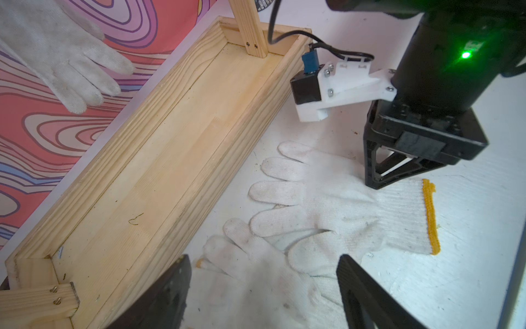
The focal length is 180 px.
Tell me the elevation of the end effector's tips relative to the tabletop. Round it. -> ~14 centimeters
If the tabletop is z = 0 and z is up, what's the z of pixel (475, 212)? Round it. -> ~0 centimeters
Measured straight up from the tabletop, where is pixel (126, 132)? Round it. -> ~5 centimeters
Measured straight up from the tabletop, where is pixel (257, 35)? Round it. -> ~5 centimeters
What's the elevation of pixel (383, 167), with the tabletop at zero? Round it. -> ~3 centimeters
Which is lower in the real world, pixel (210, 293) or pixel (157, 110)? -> pixel (210, 293)
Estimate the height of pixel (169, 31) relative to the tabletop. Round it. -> ~2 centimeters
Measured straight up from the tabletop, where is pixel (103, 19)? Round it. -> ~12 centimeters
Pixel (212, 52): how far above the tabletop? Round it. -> ~2 centimeters
